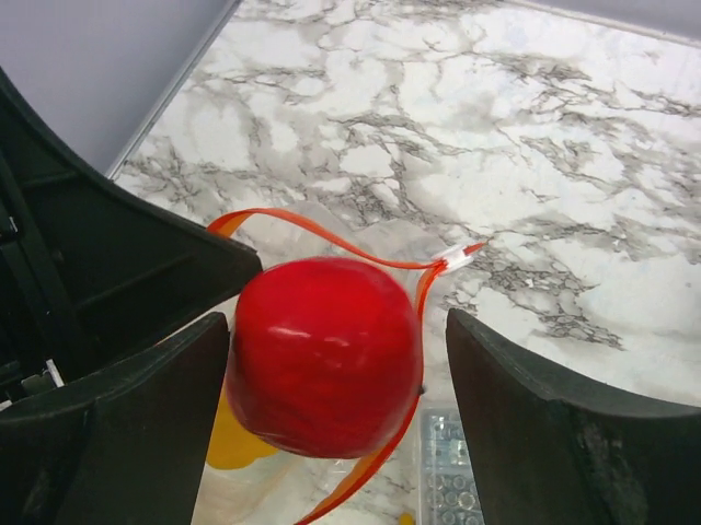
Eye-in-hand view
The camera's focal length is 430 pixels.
1. distance from camera to the glossy red apple, in metres?
It's roughly 0.129 meters from the lens.
2. distance left right from fingers to the glossy red apple, in metres?
0.003 meters left, more or less.
